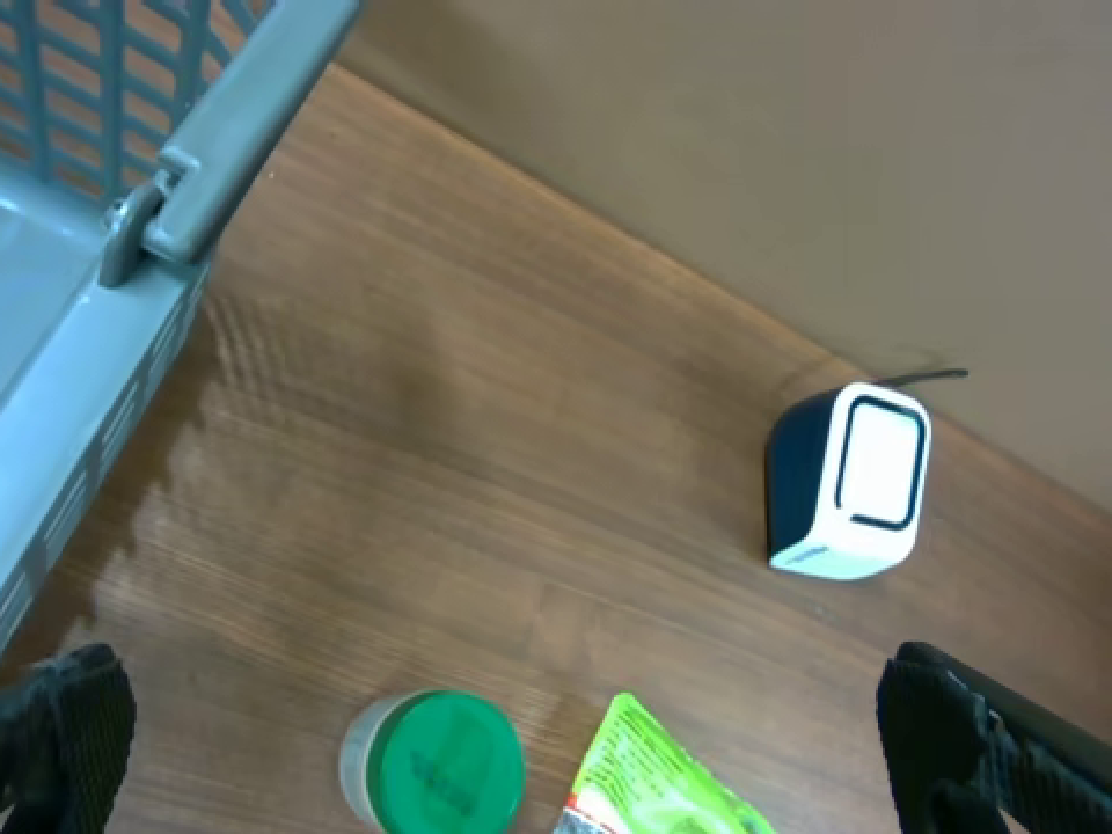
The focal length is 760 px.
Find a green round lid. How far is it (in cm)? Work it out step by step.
Location: (448, 774)
Endpoints: (369, 763), (522, 763)
Span in the image = 522 - 369 = 153 px
Real span ≈ 6.7 cm
Distance from the camera = focal length * real span / span in the image = 760 * 6.7 / 153 = 33.3 cm
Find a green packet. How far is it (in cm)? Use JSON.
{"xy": [642, 791], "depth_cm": 41.4}
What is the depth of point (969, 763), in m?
0.077
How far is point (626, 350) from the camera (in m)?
0.540
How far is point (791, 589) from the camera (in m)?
0.528
